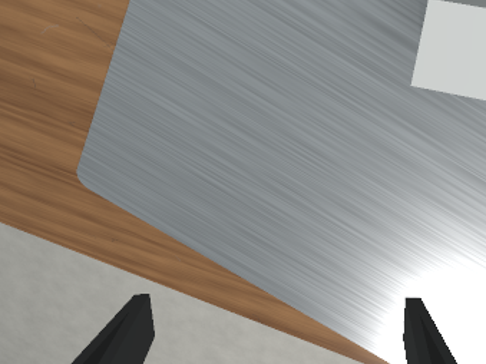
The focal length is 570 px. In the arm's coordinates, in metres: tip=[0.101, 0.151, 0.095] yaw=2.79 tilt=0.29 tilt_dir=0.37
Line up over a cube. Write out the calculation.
Cube: at (469, 37)
Going straight down, the gripper lands at: (403, 14)
Error right in the image ~ 0.028 m
Error up in the image ~ 0.004 m
Image right, in the arm's axes = (cos(yaw), sin(yaw)) = (cos(2.79), sin(2.79)) = (-0.939, 0.344)
Image up, in the arm's axes = (-sin(yaw), cos(yaw)) = (-0.344, -0.939)
Move = error right * image right + error up * image up = 0.028 * (-0.939, 0.344) + 0.004 * (-0.344, -0.939) = (-0.028, 0.006) m
Goal = tip + move = (0.101, 0.151) + (-0.028, 0.006) = (0.073, 0.157) m
Distance to move = sqrt((-0.028)**2 + 0.006**2) = 0.029 m
Lined up before moving (within 0.02 m)? 0.029 >= 0.02, so no
